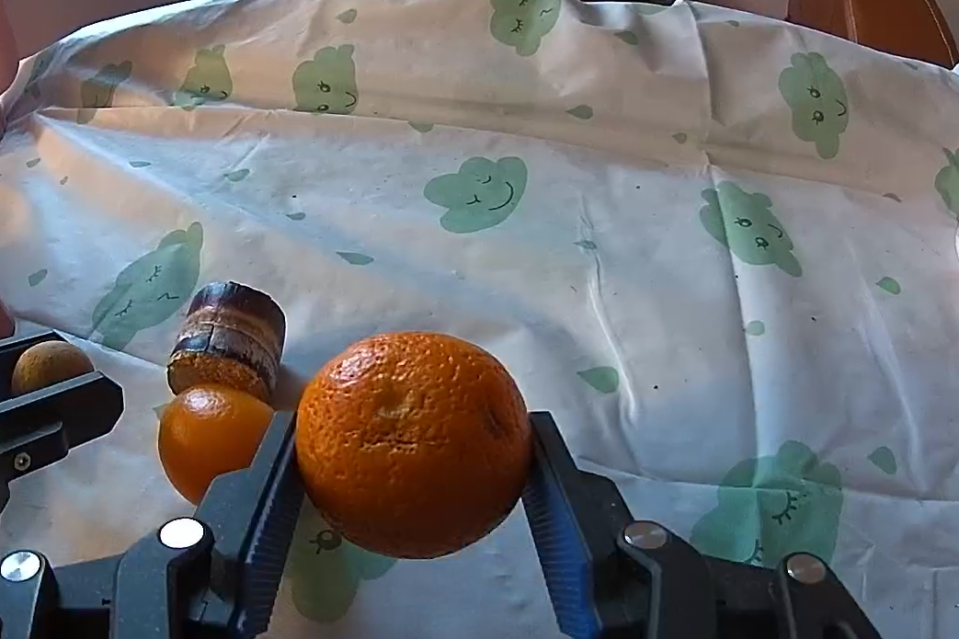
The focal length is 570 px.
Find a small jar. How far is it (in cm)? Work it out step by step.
Location: (230, 340)
Endpoints: (178, 333), (282, 351)
Apparent span = √((282 - 178)² + (351 - 333)²) = 106 px
Physical span ≈ 3.2 cm
Distance from the camera = focal length × physical span / apparent span = 570 × 3.2 / 106 = 17.2 cm
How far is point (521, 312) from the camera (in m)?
0.19
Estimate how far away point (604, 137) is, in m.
0.28
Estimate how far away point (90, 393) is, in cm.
13.1
